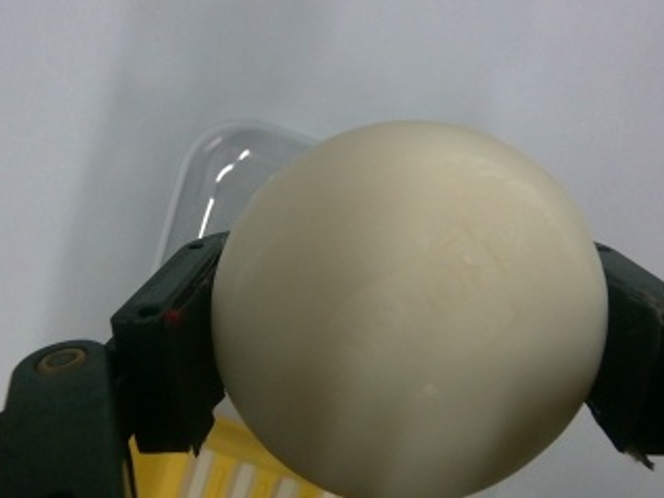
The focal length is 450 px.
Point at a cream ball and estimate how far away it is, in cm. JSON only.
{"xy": [409, 295], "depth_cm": 6.7}
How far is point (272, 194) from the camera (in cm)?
7.4
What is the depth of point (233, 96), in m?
0.164
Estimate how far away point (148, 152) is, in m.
0.169
